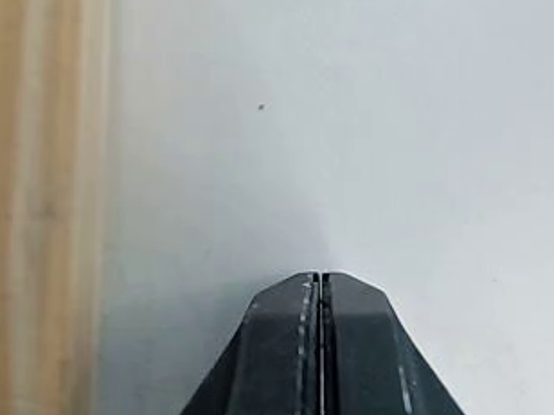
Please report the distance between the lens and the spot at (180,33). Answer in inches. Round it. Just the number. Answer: 5
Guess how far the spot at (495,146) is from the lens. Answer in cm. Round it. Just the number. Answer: 12
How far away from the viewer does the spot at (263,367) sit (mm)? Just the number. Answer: 65
